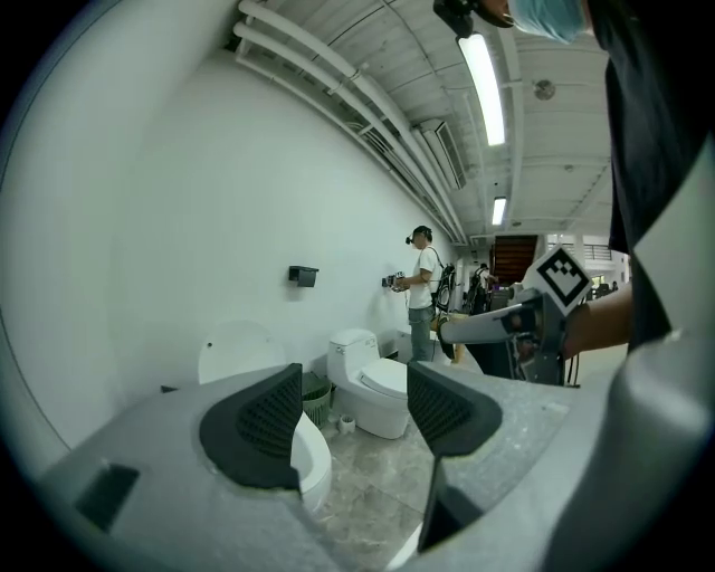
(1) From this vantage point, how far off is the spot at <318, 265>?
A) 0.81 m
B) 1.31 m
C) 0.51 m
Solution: B) 1.31 m
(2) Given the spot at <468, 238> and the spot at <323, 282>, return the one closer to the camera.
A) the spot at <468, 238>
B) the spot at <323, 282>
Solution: B) the spot at <323, 282>
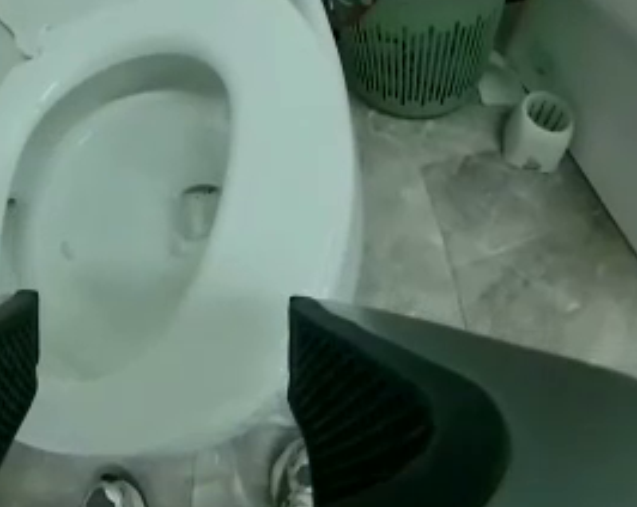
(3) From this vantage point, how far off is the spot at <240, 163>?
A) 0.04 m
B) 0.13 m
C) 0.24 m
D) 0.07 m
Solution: C) 0.24 m
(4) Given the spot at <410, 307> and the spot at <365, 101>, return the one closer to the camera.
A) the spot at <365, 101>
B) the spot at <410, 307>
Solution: B) the spot at <410, 307>
